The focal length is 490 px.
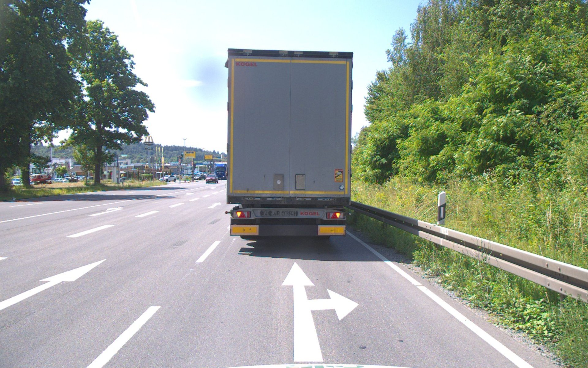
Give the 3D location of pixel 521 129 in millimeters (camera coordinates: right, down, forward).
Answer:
(6551, -1448, 14568)

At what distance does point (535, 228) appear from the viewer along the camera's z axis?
33.8ft

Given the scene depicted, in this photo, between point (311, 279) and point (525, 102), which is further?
point (525, 102)

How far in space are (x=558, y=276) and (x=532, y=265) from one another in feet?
1.99

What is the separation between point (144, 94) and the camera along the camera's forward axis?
58799mm

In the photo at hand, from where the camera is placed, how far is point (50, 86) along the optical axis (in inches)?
1326

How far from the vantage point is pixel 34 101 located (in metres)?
31.3

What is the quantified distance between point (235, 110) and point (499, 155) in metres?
9.87

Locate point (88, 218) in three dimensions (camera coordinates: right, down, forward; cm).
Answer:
(-726, 123, 1710)

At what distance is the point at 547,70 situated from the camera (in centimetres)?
1635

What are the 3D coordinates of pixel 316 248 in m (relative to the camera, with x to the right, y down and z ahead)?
(0.39, 1.38, 10.65)

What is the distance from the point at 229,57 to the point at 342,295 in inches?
216

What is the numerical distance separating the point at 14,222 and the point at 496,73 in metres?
16.7

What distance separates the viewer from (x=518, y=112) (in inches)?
623

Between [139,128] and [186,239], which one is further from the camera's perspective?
[139,128]

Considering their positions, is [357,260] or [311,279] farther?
[357,260]

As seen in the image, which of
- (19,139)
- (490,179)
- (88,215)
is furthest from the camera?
(19,139)

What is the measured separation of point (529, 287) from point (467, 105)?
13.1 metres

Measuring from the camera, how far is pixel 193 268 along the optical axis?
8430 mm

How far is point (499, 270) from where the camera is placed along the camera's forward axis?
6.38 m

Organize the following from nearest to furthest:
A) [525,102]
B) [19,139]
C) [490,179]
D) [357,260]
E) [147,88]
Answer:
[357,260]
[525,102]
[490,179]
[19,139]
[147,88]

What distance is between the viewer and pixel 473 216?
13851 millimetres

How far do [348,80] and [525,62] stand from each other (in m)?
8.83
